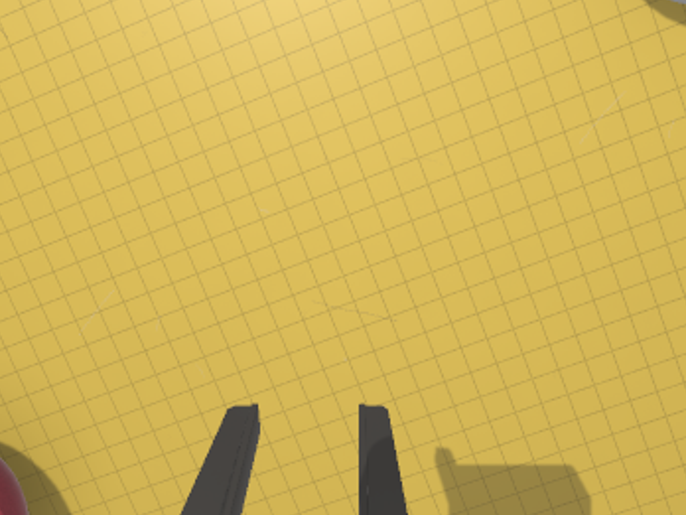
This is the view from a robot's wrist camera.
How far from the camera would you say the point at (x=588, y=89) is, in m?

0.210

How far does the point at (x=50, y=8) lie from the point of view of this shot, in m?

0.217

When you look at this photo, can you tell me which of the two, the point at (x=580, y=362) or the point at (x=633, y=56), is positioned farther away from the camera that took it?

point at (x=580, y=362)

